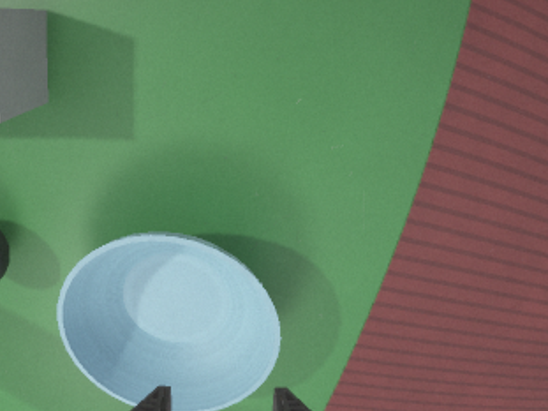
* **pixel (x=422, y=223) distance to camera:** 109.6cm.
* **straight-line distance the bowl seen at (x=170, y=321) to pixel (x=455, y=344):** 122.0cm.
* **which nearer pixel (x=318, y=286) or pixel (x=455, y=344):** Pixel (x=318, y=286).
